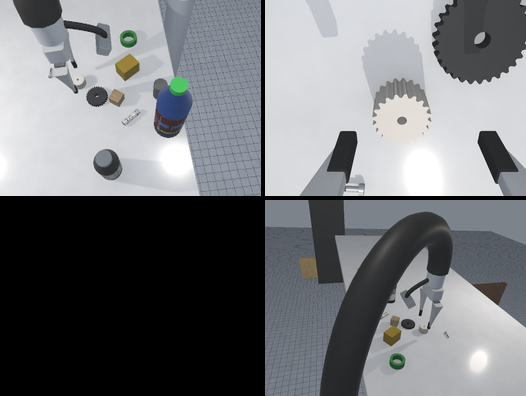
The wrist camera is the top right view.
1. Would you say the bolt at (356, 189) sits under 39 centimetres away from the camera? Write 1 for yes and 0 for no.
1
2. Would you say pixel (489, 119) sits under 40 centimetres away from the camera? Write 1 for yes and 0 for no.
1
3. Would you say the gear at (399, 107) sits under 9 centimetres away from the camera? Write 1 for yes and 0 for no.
0
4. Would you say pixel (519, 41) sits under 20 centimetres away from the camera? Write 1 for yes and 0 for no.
1
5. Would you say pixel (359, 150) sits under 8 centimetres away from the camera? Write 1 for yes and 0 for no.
0
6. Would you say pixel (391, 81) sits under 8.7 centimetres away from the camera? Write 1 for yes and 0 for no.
0
